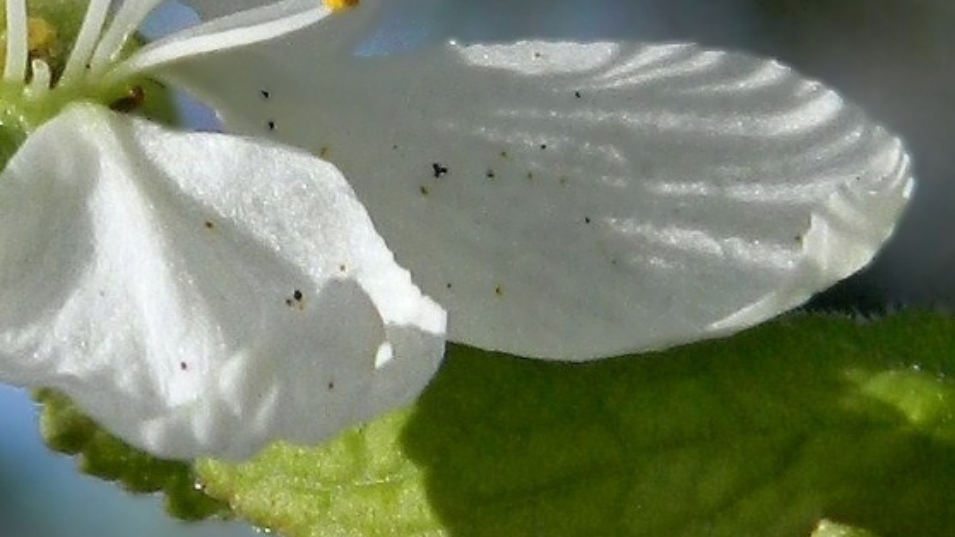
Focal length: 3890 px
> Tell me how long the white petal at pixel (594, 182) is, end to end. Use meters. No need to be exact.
0.01 m.
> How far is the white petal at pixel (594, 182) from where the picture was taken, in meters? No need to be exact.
0.06 m.
